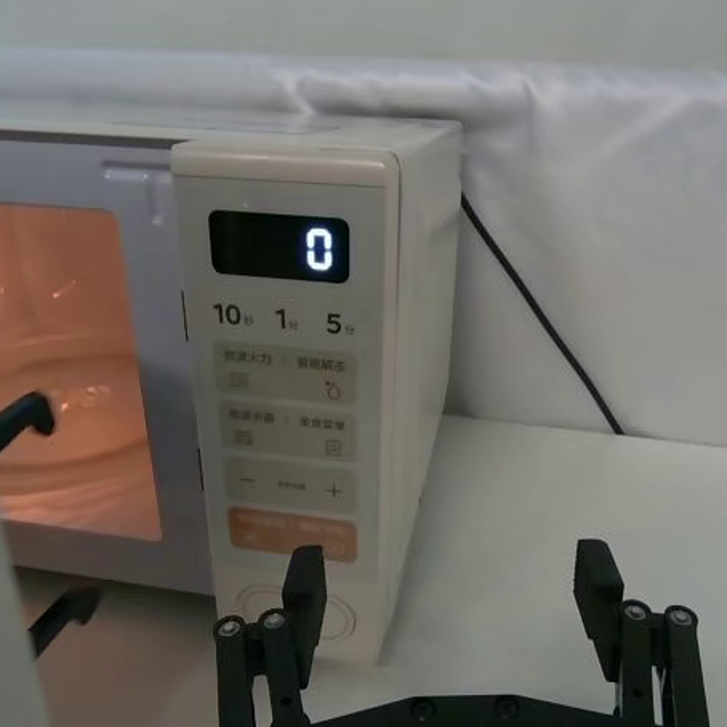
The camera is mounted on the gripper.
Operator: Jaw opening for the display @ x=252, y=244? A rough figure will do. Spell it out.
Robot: two centimetres
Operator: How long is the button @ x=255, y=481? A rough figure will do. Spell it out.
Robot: six centimetres
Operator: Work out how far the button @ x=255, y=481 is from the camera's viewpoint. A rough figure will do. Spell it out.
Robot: twenty-seven centimetres
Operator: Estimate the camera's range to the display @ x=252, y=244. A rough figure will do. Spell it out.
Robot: twenty-three centimetres
